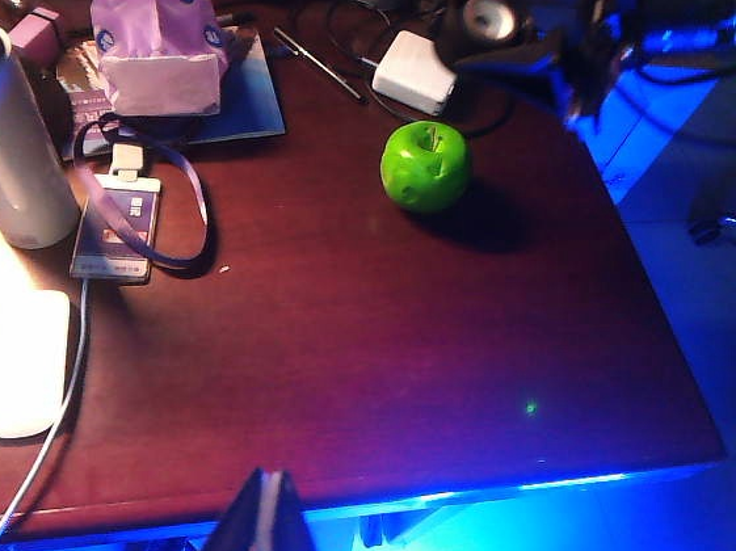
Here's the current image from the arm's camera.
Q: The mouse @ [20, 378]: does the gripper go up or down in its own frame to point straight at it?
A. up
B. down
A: B
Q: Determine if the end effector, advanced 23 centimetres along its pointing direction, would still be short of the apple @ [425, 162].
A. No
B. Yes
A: B
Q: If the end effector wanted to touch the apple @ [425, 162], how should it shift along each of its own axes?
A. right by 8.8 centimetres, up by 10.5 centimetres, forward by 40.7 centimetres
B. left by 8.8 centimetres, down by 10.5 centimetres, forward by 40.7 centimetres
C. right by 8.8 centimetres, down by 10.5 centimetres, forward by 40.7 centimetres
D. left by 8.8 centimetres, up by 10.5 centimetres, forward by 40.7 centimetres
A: C
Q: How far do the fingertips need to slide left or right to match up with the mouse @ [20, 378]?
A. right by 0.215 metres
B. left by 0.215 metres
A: B
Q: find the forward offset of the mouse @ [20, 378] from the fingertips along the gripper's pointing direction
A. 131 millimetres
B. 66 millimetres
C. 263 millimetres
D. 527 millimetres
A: C
